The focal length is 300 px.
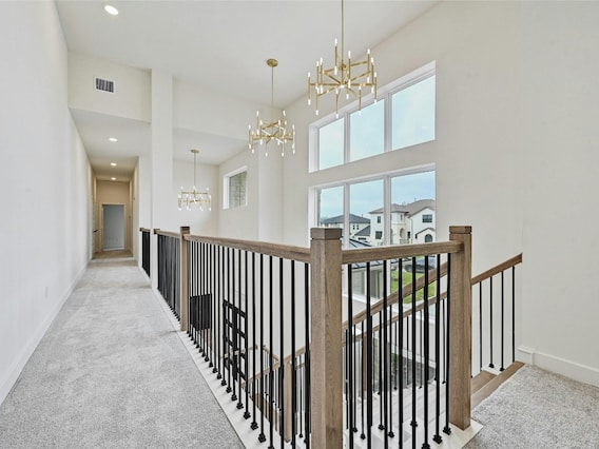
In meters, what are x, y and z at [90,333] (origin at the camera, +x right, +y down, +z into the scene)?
(-1.94, 1.01, 2.72)

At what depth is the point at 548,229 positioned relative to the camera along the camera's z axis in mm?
2267

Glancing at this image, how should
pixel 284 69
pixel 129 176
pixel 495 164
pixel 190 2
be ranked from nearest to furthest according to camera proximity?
pixel 495 164, pixel 190 2, pixel 284 69, pixel 129 176

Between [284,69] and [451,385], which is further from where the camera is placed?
[284,69]

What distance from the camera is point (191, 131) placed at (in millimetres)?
5851

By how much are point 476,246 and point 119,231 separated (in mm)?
13366

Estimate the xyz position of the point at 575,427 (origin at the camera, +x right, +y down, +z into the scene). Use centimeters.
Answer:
(148, 109, 162)

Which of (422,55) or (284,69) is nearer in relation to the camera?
(422,55)

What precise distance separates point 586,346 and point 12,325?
3913 mm

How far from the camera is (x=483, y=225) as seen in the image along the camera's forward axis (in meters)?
3.19

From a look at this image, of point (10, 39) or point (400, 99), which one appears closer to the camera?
point (10, 39)

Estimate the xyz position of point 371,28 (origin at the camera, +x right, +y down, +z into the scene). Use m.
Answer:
(1.00, -2.73, 4.16)

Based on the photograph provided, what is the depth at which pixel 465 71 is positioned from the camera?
3.39m

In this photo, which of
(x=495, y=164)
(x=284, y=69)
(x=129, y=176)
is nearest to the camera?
(x=495, y=164)

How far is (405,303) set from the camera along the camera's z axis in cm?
348

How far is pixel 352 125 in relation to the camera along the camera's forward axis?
5.21 m

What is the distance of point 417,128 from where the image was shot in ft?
13.3

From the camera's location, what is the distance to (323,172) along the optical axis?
5605mm

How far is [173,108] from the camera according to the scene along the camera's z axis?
5515 mm

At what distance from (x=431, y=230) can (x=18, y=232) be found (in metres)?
4.14

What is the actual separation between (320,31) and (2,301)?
4.58 metres

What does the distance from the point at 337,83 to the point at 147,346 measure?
311cm

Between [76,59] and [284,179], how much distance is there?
415cm
